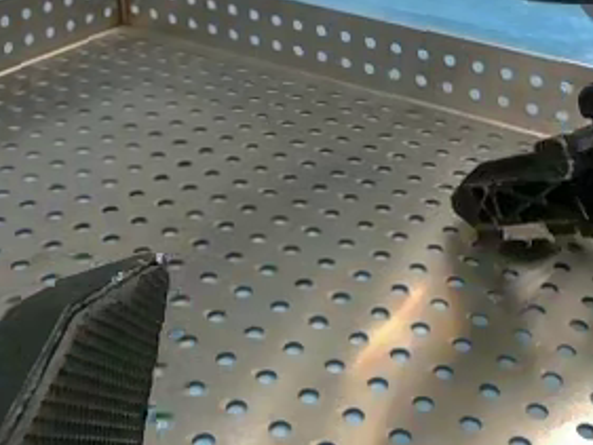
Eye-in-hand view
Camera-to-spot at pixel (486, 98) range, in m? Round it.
I'd estimate 0.40 m.
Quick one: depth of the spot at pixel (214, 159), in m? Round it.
Somewhere near 0.36 m.
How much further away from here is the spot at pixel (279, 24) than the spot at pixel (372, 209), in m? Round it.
Around 0.11 m, I think.
